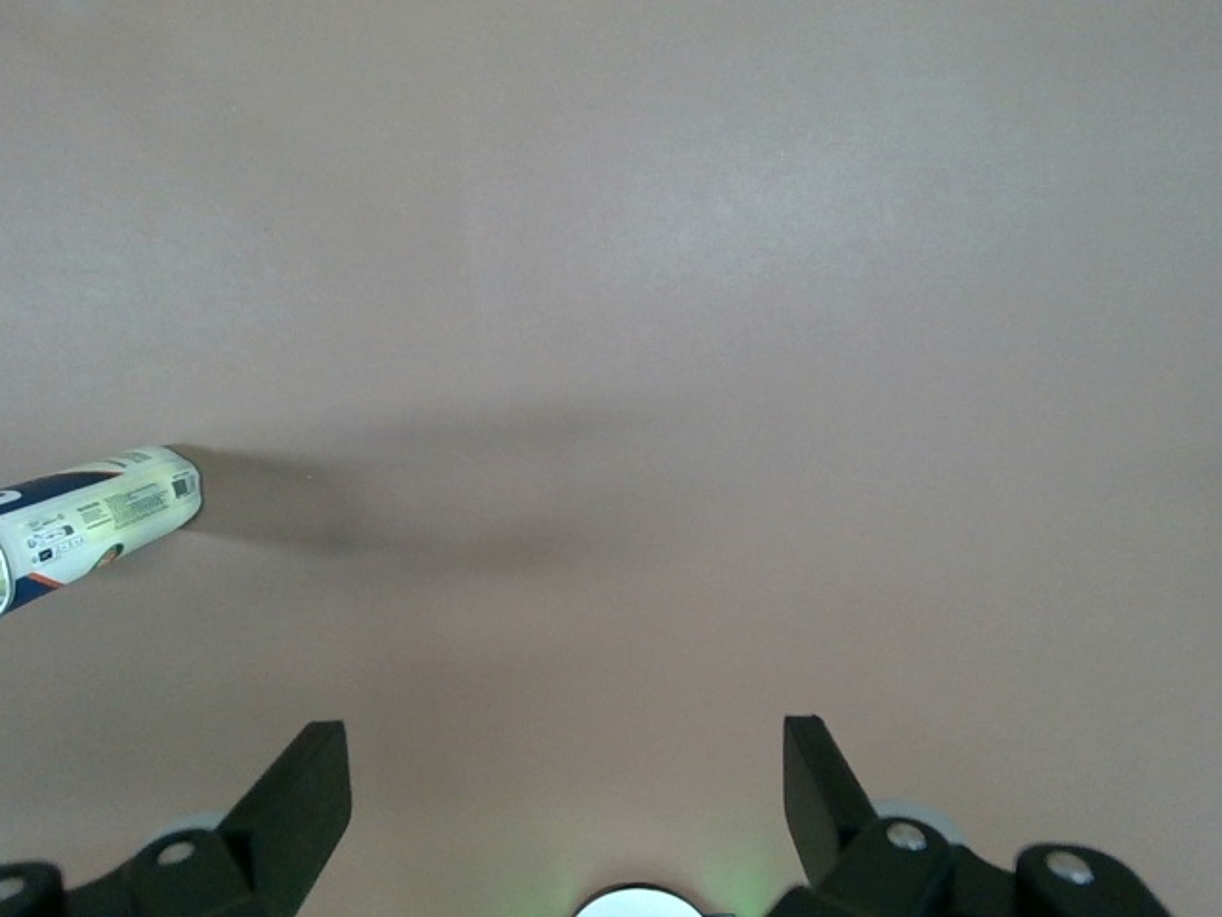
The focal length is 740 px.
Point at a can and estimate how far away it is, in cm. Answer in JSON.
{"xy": [73, 520], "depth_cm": 48.1}
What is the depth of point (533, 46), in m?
0.546
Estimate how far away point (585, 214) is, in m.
0.570
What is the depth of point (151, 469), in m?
0.570
